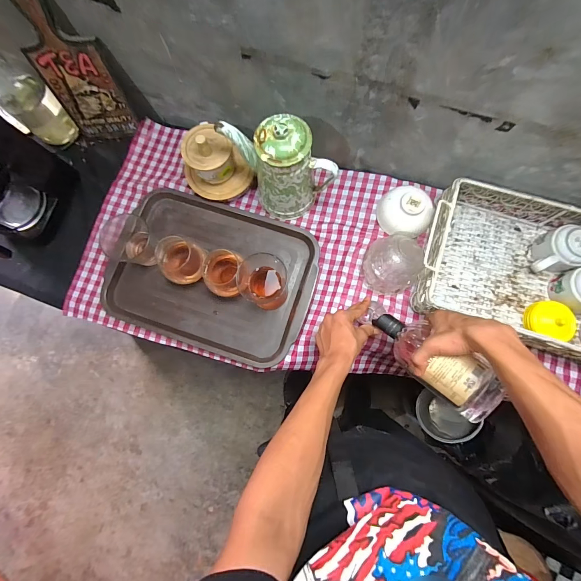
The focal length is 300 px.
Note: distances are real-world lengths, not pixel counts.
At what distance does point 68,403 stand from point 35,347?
0.283 metres

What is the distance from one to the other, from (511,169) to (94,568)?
1.721 meters

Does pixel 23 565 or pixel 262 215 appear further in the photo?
pixel 23 565

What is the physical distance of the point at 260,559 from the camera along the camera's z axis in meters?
0.252

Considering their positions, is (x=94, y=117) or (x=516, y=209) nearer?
(x=516, y=209)

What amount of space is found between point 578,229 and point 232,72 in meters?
0.677

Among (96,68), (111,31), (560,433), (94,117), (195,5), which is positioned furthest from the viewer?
(94,117)

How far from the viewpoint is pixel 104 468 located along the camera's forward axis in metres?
1.192

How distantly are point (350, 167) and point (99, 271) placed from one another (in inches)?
23.90

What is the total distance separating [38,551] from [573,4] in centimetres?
186.5

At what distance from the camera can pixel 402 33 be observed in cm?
36.8

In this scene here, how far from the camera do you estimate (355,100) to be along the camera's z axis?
49.0cm

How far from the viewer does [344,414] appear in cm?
120.3

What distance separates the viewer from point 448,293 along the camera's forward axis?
595 mm

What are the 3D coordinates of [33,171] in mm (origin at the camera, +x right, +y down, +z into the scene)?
(-539, -251, 622)

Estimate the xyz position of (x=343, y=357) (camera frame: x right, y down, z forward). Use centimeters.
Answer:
(8.0, 10.1, 45.5)

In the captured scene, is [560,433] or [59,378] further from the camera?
[59,378]

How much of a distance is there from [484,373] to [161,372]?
1.190 m

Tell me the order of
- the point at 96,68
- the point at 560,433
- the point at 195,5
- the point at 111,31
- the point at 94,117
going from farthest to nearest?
the point at 94,117 → the point at 96,68 → the point at 111,31 → the point at 195,5 → the point at 560,433

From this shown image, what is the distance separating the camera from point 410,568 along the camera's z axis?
0.282m

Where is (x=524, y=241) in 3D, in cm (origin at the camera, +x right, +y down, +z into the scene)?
(47.4, -10.1, 60.5)

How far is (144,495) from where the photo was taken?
1.170 meters

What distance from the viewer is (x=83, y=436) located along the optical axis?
1208 mm
